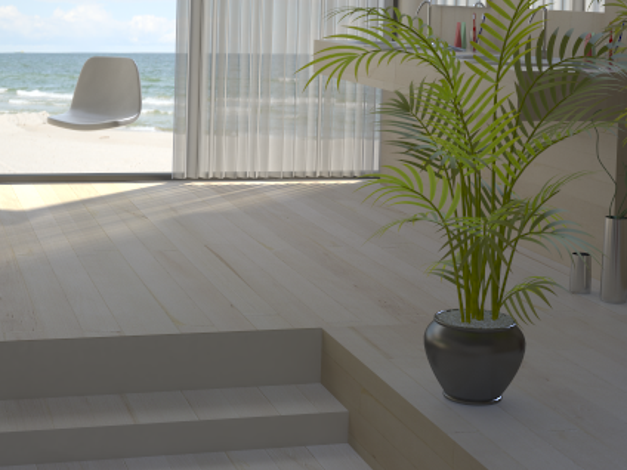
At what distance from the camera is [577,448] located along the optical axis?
314 cm

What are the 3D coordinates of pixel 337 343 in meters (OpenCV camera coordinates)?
(0.07, 0.32, 3.96)

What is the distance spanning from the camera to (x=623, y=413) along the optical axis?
3.41 metres

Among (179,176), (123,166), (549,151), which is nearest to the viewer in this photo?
(549,151)

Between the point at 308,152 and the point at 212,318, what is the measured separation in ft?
9.82

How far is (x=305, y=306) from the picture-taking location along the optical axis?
437 centimetres

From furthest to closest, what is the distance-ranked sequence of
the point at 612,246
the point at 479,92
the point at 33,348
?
the point at 479,92 → the point at 612,246 → the point at 33,348

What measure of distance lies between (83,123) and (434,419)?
327cm

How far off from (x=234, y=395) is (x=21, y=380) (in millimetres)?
625

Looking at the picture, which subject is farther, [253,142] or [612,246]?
[253,142]

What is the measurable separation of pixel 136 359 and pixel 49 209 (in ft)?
7.23

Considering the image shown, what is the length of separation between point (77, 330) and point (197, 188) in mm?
2815

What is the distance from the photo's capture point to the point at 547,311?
4.43 meters

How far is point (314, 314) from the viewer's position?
4.27m

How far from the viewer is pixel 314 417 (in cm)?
386

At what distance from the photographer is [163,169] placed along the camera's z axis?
17147mm

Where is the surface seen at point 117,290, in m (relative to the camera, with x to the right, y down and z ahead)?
(-0.66, 0.19, 4.49)

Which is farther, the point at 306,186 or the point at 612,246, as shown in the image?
the point at 306,186

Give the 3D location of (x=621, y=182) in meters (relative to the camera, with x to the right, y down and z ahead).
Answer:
(1.11, -0.19, 4.78)

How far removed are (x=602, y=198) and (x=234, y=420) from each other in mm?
1797

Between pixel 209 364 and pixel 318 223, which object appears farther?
pixel 318 223

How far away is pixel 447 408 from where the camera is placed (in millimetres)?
3389

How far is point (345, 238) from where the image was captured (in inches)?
218
